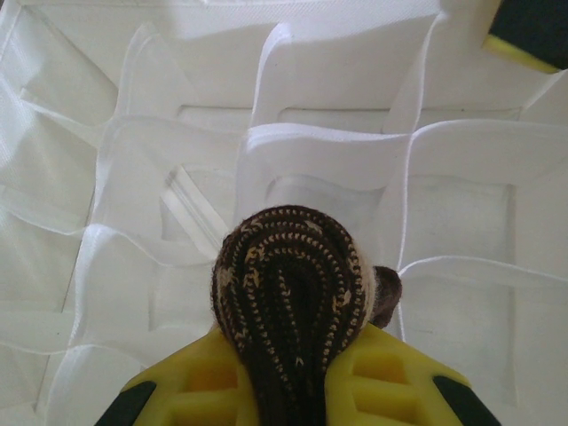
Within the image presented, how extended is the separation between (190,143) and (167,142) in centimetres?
1.8

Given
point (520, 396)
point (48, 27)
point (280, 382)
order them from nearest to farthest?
point (280, 382) → point (520, 396) → point (48, 27)

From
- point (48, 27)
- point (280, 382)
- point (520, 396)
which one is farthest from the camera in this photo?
point (48, 27)

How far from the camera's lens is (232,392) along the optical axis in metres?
0.06

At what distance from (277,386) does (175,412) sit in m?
0.02

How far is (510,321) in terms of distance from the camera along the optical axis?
0.21 meters

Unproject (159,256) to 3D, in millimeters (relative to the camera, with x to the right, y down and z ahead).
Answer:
(-98, 32, 264)

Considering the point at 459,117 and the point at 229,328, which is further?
the point at 459,117

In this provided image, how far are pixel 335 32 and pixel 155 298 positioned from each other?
21.6cm

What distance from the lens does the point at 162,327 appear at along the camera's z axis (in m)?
0.25

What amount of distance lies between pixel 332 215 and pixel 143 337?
0.539ft

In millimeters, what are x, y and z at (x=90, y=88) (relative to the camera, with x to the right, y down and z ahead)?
(-155, -98, 269)

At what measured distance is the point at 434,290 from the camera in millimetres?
222

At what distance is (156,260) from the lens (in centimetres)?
26.3

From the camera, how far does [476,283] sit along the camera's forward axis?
0.22 m

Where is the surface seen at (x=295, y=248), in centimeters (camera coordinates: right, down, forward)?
(0.2, 0.7, 7.2)

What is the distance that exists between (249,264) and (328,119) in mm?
213

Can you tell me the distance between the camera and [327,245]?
0.07m

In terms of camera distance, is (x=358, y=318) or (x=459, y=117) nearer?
(x=358, y=318)

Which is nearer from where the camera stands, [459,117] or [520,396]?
[520,396]

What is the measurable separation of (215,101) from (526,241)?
242 millimetres

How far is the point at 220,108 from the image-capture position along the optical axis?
0.931ft

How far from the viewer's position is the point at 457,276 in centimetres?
22.2
